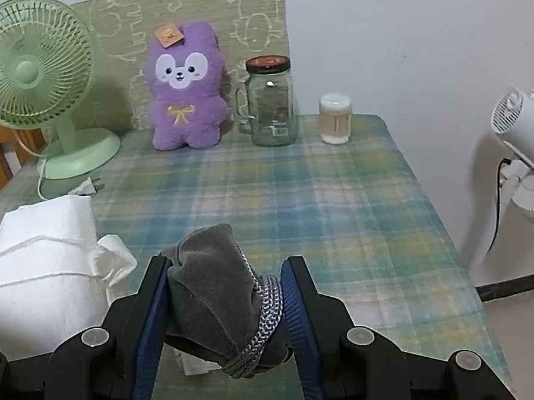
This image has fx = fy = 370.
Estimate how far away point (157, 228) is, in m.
0.465
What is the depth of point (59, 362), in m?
0.067
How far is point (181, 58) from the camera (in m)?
0.598
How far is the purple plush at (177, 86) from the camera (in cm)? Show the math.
Actual span: about 12.0 cm
Edge pixels: (150, 90), (219, 82)
Span in pixels = sqrt((219 - 150)^2 + (90 - 82)^2) = 69 px
Distance = focal length * actual span / span in pixels = 370 * 12.0 / 69 = 64.3 cm
